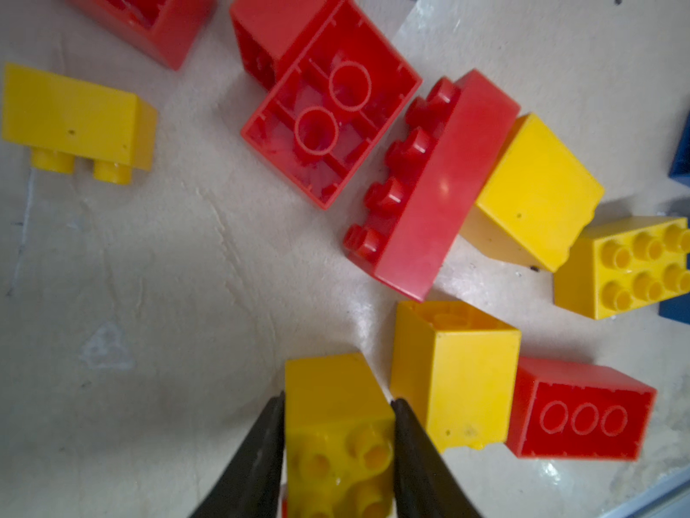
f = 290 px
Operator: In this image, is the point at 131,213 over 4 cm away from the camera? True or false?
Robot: True.
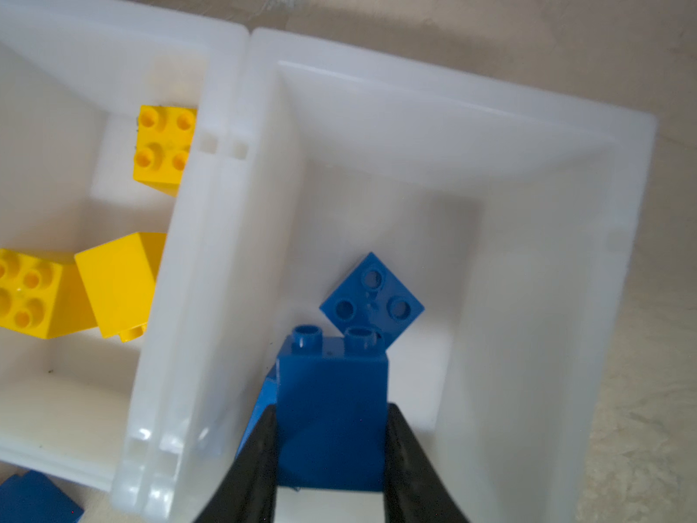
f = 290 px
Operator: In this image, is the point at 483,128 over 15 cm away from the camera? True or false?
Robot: False.
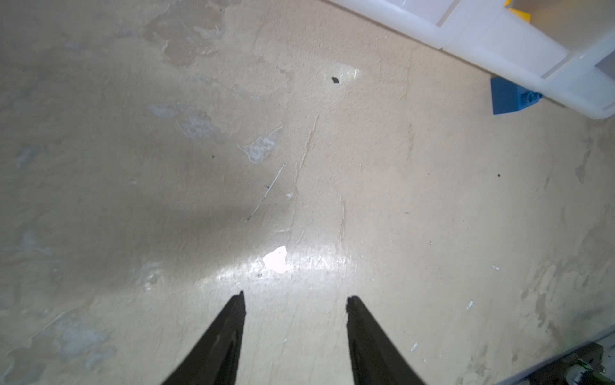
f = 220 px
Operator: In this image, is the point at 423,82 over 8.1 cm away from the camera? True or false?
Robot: True.
